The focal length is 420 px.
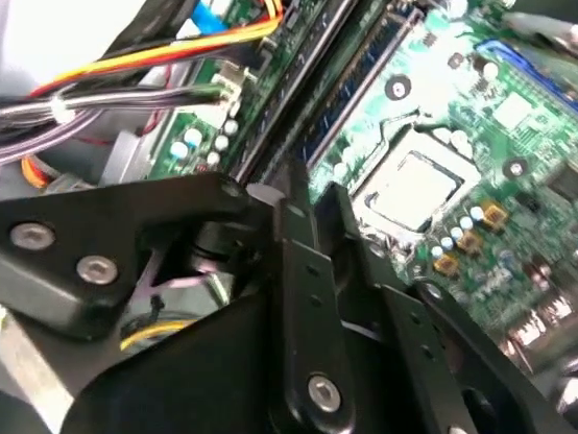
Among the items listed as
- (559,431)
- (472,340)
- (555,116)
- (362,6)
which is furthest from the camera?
(555,116)

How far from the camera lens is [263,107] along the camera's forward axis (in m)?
0.185

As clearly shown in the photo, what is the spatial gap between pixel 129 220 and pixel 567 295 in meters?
0.250

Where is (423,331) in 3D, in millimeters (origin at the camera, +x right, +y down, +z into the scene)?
(30, 25, 93)

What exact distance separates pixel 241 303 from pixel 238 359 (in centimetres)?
1.6

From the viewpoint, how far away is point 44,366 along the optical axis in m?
0.065

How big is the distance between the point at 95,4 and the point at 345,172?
0.459ft

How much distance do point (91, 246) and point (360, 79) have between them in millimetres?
133

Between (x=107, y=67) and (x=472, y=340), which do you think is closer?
(x=472, y=340)

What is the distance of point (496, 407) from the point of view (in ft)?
0.310

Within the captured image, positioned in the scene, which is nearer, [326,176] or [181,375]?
[181,375]

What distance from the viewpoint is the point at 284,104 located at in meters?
0.164

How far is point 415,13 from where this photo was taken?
15.4 cm

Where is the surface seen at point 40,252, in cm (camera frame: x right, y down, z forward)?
(-4.2, 0.6, 6.8)

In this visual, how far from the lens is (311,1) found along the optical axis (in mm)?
165

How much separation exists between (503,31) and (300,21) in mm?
85

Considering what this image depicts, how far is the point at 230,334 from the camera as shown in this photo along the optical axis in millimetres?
76

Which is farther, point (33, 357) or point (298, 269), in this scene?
point (298, 269)

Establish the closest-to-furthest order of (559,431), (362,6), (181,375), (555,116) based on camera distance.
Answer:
(181,375) → (559,431) → (362,6) → (555,116)

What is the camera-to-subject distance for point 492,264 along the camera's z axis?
0.789 ft

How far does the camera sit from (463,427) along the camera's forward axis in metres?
0.071

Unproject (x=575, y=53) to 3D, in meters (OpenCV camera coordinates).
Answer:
(0.088, -0.050, 0.128)

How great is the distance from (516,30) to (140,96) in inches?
5.44
